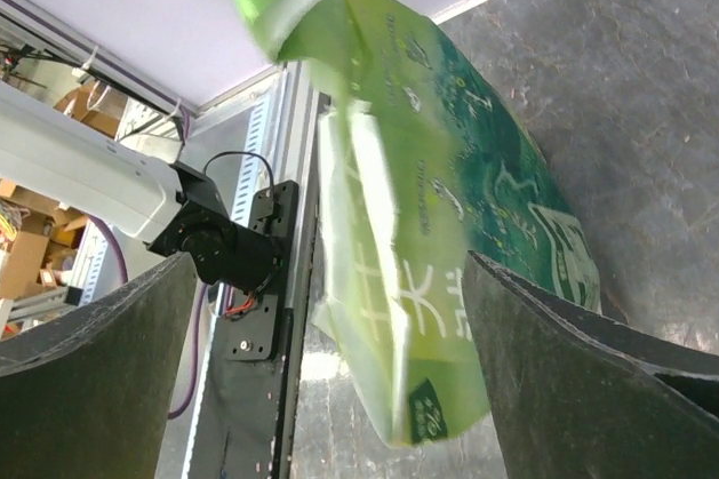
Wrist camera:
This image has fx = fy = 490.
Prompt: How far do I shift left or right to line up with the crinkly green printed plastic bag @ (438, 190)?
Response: Roughly 4.6 cm right for the crinkly green printed plastic bag.

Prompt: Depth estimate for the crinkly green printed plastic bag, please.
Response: The crinkly green printed plastic bag sits about 20.4 cm away.

